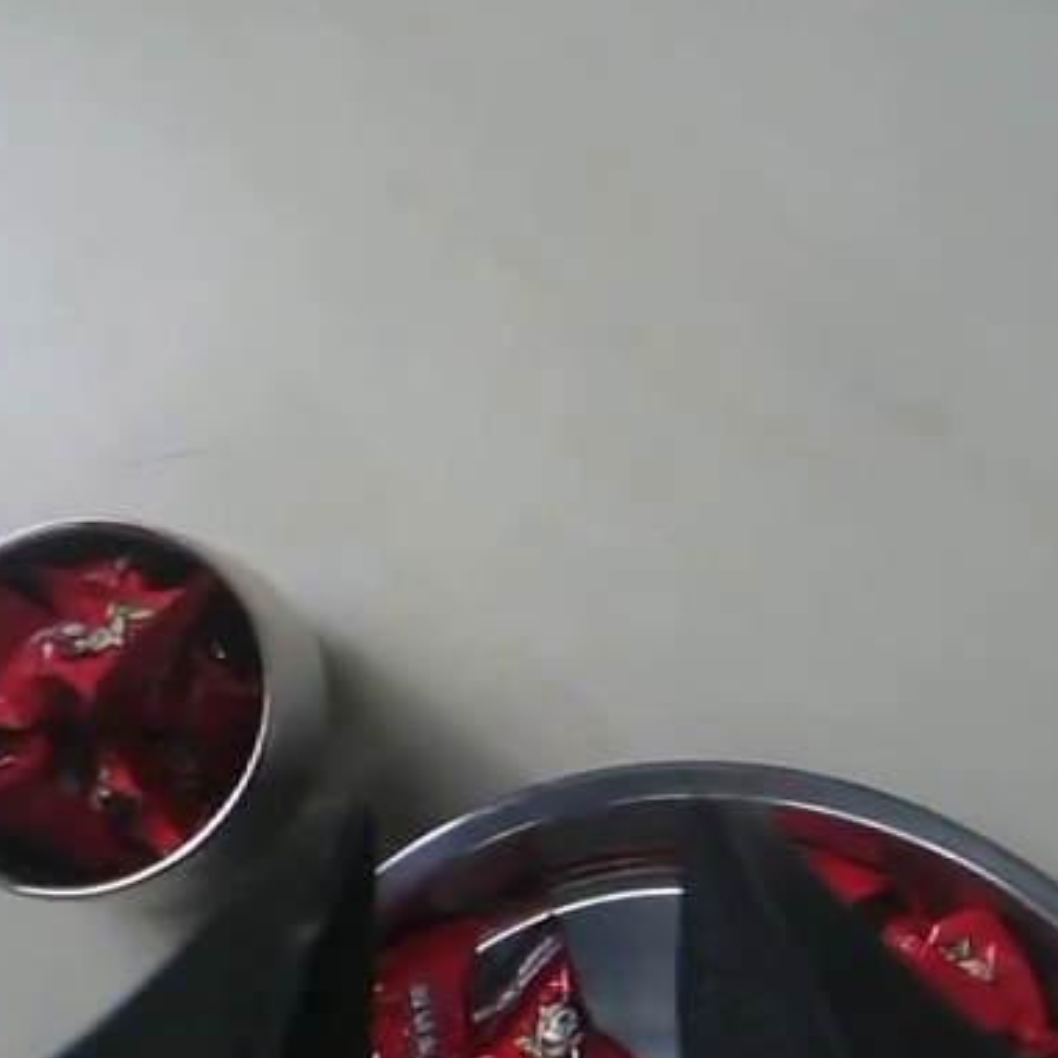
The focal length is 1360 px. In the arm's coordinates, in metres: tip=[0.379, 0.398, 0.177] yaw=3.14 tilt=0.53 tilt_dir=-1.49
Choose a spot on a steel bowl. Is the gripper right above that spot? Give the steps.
Steel bowl: at (576, 853)
Spot straight below the gripper: (556, 829)
Gap right in the image ≈ 0.003 m
Gap up in the image ≈ -0.005 m
Image right, in the arm's axes = (cos(yaw), sin(yaw)) = (cos(3.14), sin(3.14)) = (-1.000, 0.002)
Image up, in the arm's axes = (-sin(yaw), cos(yaw)) = (-0.002, -1.000)
Move = gap right * image right + gap up * image up = 0.003 * (-1.000, 0.002) + (-0.005) * (-0.002, -1.000) = (-0.003, 0.005) m
New position = tip + move = (0.379, 0.398) + (-0.003, 0.005) = (0.376, 0.403) m
Length of the move = sqrt((-0.003)^2 + 0.005^2) = 0.006 m
Lined up (within 0.02 m)? 0.006 < 0.02, so yes
